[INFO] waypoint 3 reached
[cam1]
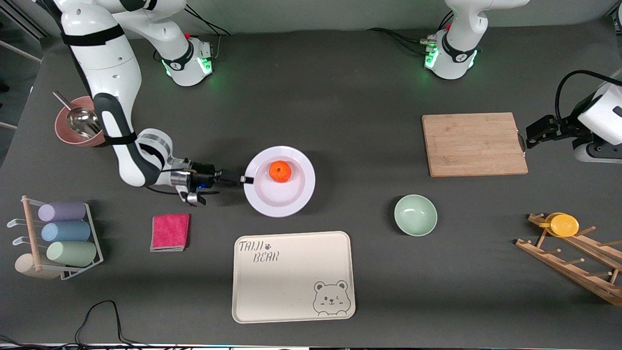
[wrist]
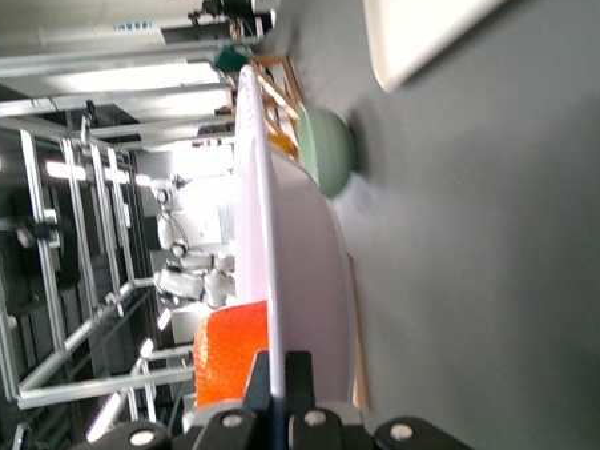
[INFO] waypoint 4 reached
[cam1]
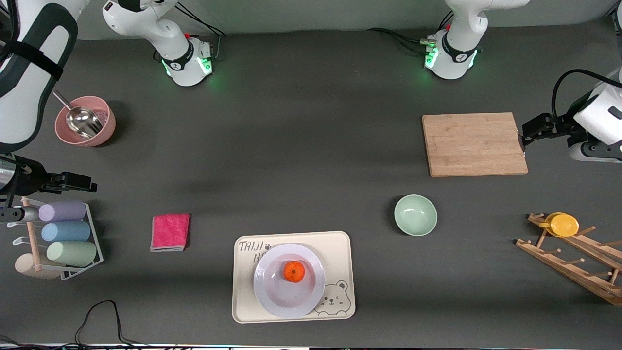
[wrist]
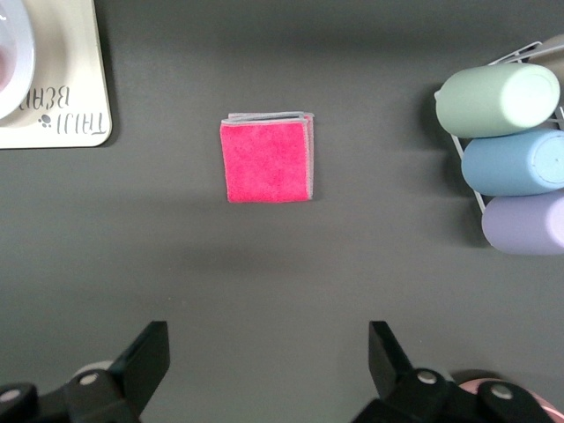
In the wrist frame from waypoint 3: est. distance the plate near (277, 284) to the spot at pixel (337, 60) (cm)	56.3
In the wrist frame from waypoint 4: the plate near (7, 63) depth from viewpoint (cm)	48.6
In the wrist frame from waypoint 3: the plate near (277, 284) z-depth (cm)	15.4
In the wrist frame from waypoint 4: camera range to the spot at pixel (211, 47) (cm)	45.7
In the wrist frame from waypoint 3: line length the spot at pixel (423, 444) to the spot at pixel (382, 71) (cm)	38.0
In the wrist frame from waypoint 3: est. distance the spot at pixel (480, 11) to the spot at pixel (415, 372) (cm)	34.8
